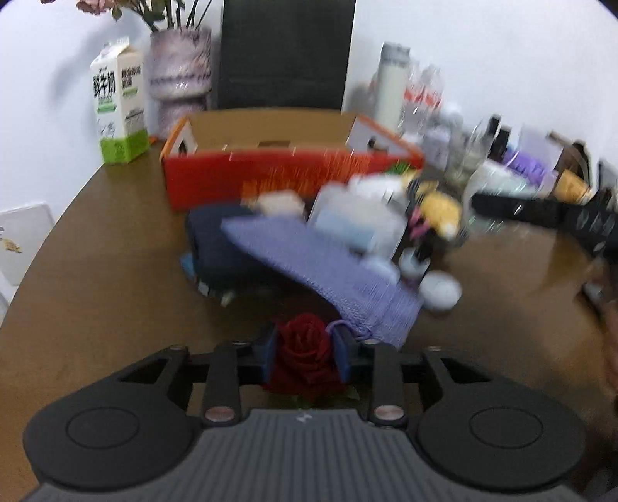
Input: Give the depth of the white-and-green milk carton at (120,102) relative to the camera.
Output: 35.0 cm
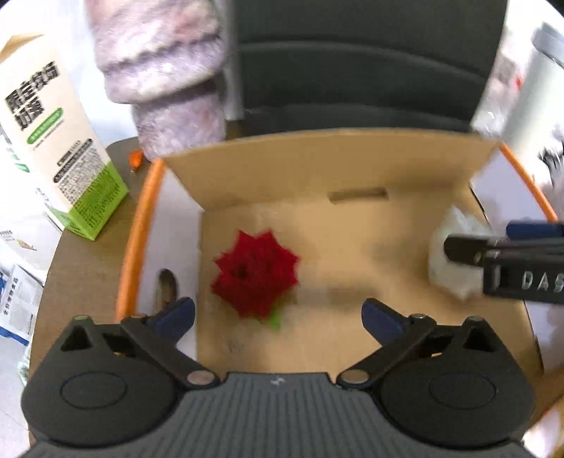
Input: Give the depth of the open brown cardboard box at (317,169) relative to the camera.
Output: 20.7 cm
